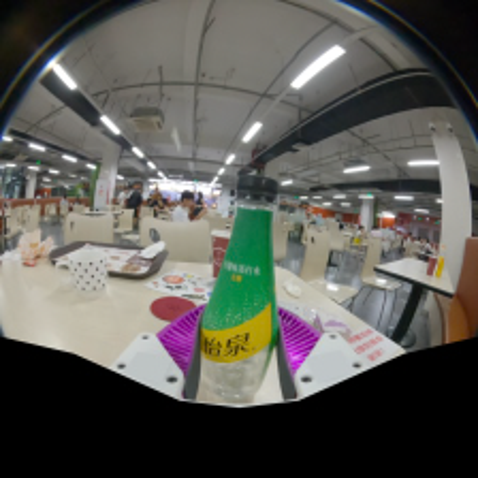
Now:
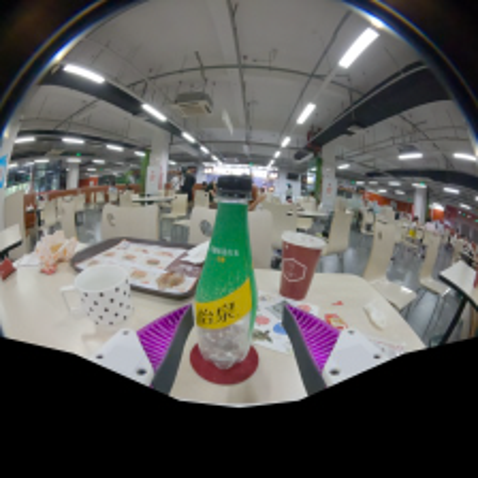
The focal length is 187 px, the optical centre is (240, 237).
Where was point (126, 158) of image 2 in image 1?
[78, 171]
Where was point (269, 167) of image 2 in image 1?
[213, 184]
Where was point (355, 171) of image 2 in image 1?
[298, 187]
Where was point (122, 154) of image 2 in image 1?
[75, 166]
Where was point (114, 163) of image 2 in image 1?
[66, 174]
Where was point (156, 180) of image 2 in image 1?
[104, 194]
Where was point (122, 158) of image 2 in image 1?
[74, 170]
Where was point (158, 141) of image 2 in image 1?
[109, 155]
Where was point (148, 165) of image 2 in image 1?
[97, 178]
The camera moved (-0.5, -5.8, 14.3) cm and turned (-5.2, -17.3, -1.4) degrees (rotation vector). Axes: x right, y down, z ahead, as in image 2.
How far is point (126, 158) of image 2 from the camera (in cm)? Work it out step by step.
Same point in image 1: (78, 171)
Lens distortion: too large to triangulate
Estimated depth ≈ 631.2 cm
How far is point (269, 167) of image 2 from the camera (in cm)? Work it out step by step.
Same point in image 1: (213, 184)
Lens distortion: too large to triangulate
Estimated depth ≈ 733.6 cm
